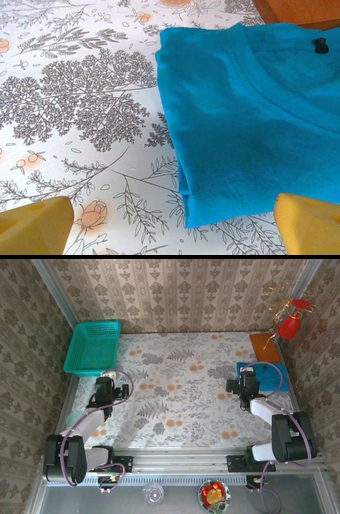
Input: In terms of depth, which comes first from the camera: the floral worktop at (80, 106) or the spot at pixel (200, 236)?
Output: The spot at pixel (200, 236).
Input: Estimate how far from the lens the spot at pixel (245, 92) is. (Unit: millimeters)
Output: Around 162 millimetres.
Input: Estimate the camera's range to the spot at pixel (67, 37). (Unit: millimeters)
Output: Around 214 millimetres.
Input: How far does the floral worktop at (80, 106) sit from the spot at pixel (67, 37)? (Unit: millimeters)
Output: Around 86 millimetres.
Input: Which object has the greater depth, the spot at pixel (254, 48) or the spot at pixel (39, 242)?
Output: The spot at pixel (254, 48).
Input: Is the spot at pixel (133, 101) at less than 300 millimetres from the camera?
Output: Yes.
